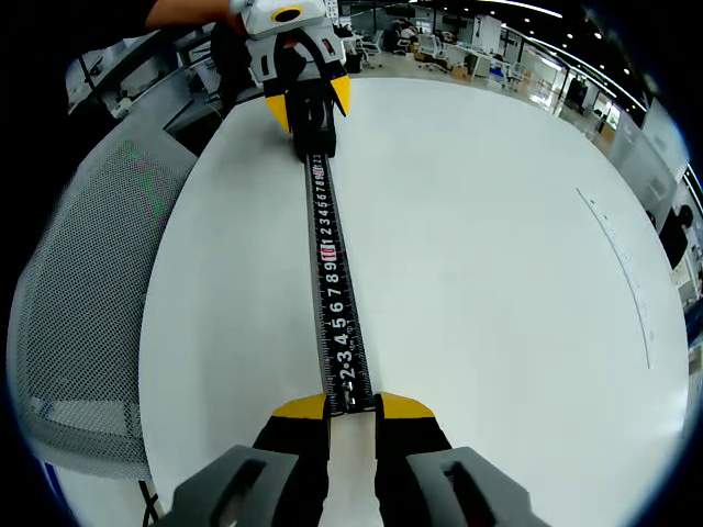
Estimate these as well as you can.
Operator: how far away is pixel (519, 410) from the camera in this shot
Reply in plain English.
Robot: Pixel (519, 410) lies at roughly 11.0 centimeters from the camera.
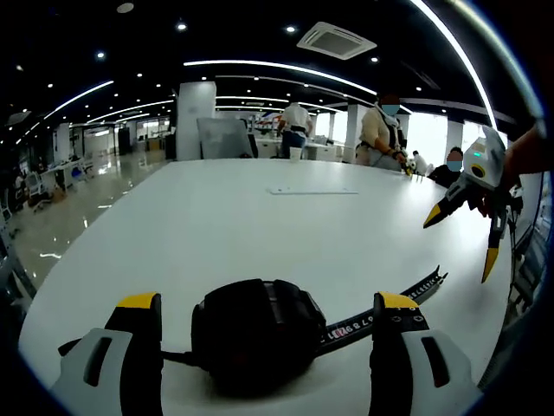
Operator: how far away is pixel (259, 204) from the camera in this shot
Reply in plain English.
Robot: Pixel (259, 204) lies at roughly 43.0 centimeters from the camera.
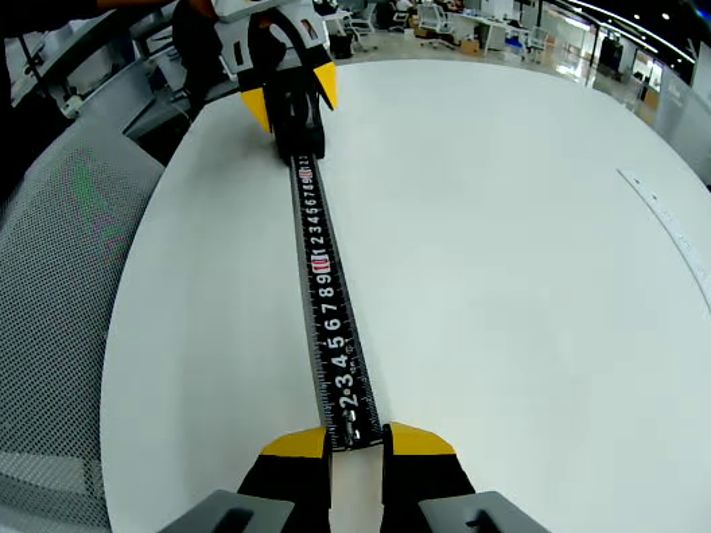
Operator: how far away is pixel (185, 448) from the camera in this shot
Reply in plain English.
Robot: Pixel (185, 448) lies at roughly 11.6 centimeters from the camera.
